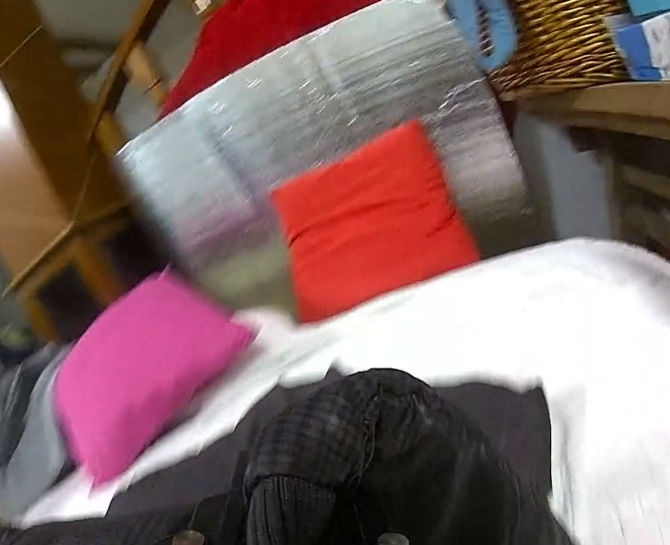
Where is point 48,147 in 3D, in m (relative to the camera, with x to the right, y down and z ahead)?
(-0.783, -0.404, 0.919)

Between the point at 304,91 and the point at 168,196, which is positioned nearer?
the point at 304,91

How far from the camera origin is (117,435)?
541mm

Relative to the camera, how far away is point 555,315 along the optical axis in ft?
1.53

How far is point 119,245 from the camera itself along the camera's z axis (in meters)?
1.06

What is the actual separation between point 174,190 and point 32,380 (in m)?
0.62

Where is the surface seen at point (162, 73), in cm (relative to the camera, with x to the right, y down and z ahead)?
(-47.2, -60.9, 102.3)

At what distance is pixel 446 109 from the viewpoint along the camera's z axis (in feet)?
2.88

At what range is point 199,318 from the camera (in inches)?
25.43

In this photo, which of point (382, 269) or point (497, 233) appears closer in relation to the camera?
point (382, 269)

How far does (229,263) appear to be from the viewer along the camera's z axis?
3.767 feet

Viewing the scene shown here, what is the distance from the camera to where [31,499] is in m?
0.56

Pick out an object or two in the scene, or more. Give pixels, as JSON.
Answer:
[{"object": "brown wicker basket", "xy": [556, 21]}]

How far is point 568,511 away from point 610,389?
0.461 feet

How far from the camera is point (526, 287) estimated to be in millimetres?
562

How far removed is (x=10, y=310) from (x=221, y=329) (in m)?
3.91

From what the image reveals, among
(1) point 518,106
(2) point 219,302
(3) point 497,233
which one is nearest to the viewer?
(1) point 518,106

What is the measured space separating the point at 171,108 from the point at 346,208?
55.1cm
